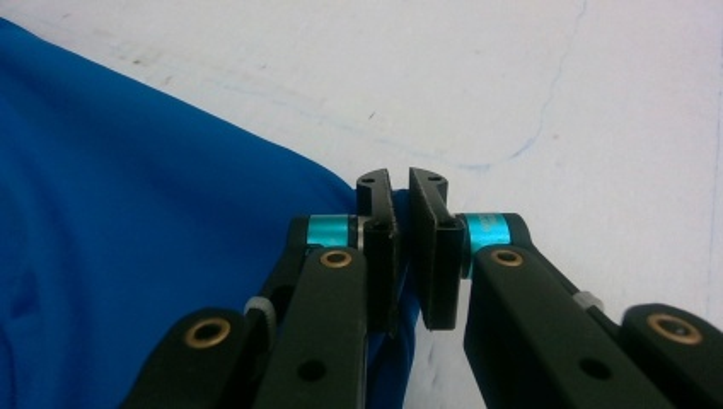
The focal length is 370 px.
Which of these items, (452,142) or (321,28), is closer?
(452,142)

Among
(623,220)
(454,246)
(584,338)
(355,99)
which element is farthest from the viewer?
(355,99)

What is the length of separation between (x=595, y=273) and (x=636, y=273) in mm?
14

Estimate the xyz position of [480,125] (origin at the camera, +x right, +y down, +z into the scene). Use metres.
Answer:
(0.057, -0.038, 0.178)

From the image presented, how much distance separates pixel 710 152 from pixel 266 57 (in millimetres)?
225

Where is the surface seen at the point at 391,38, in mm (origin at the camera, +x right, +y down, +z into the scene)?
(18, -98, 220)

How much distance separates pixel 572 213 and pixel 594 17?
0.141 m

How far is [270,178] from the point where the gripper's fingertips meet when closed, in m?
0.067

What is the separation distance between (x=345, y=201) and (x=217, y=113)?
9.4 cm

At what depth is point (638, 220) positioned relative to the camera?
0.145 metres

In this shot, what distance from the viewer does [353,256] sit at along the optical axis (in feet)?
0.243

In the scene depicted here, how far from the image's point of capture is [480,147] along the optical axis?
0.559ft

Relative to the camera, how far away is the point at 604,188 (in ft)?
0.506

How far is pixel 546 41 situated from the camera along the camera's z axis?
8.15 inches

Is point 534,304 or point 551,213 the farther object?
point 551,213

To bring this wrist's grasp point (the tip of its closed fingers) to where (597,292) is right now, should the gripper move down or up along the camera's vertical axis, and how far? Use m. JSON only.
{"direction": "down", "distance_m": 0.025}

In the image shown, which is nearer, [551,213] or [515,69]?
[551,213]

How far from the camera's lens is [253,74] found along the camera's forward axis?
0.694 feet

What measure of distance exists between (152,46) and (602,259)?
0.272 m

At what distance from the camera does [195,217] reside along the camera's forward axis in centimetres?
15.2

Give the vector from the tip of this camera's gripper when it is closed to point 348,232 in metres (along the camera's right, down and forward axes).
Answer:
(-0.012, 0.000, -0.022)

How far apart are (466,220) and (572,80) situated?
145mm

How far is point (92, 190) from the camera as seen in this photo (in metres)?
0.163

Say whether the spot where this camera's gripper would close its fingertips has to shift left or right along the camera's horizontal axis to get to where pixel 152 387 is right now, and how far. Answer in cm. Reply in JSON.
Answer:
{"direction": "left", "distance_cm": 3.6}

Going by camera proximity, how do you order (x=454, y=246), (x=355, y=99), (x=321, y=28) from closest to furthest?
(x=454, y=246) < (x=355, y=99) < (x=321, y=28)

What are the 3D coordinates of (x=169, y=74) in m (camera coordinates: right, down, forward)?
(-0.113, -0.077, 0.217)

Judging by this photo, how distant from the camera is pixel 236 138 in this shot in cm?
17.2
